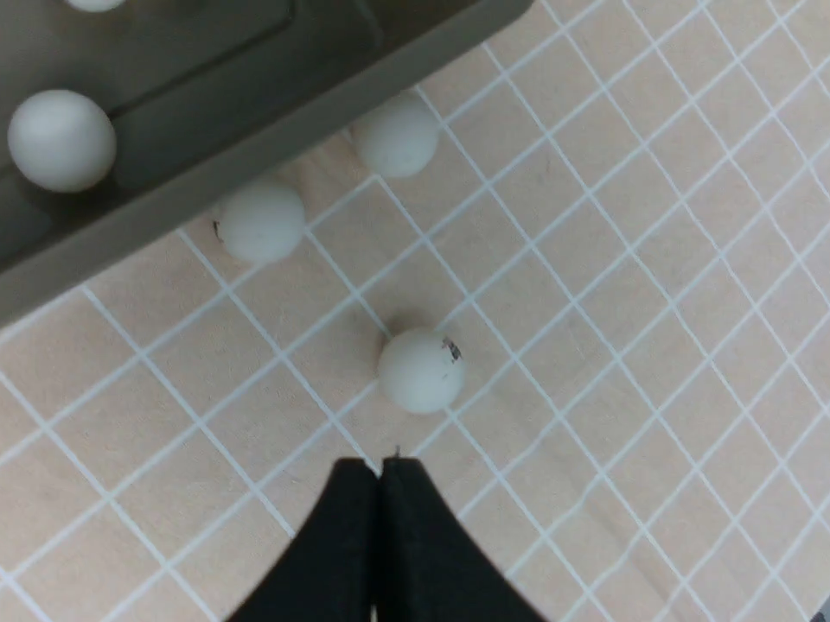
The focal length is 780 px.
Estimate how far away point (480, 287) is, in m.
0.398
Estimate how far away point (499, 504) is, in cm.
38.9
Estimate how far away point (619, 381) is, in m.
0.421
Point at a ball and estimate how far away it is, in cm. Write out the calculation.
Position in the image: (60, 128)
Endpoints: (8, 141), (115, 141)
Span in pixels = 115 − 8 = 107 px
Actual span ≈ 4.0 cm
Distance = focal length × actual span / span in pixels = 780 × 4.0 / 107 = 29.2 cm
